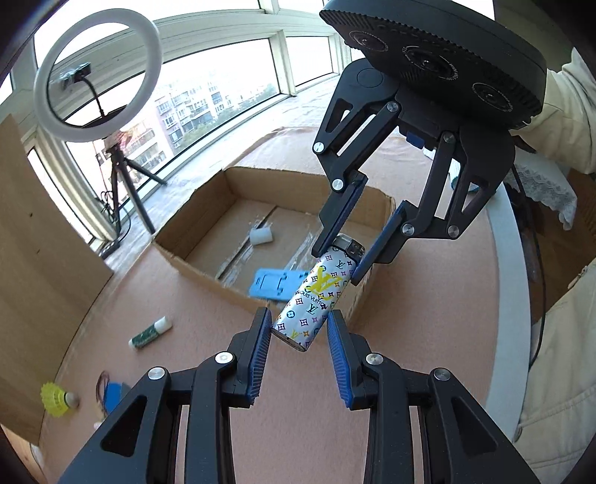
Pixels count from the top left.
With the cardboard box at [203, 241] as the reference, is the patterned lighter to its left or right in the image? right
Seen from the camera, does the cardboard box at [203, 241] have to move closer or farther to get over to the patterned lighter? closer
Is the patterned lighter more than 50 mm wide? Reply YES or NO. NO
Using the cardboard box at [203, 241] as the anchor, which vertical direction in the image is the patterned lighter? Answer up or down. down
